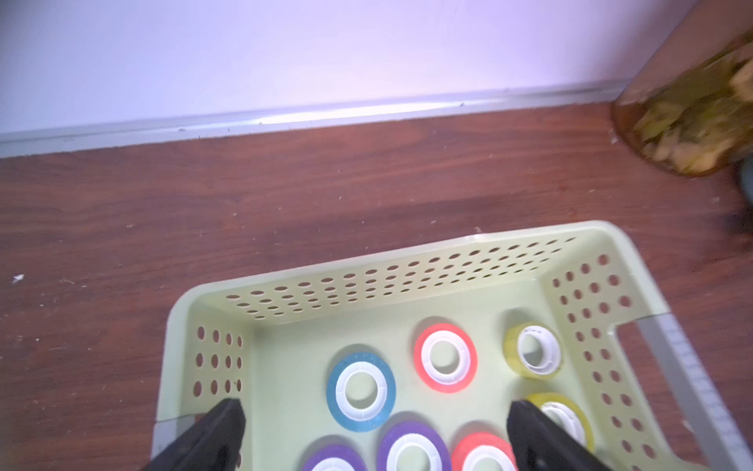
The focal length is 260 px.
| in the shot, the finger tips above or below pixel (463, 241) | below |
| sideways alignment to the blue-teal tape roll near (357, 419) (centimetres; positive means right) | -1.5 |
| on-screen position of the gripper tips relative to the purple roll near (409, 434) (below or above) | above |
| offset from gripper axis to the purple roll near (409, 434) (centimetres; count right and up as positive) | (2.4, -11.4) |
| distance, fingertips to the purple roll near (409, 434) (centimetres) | 12.9 |
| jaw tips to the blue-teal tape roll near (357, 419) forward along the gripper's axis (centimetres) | 6.2 |
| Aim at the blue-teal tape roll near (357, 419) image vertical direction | down |
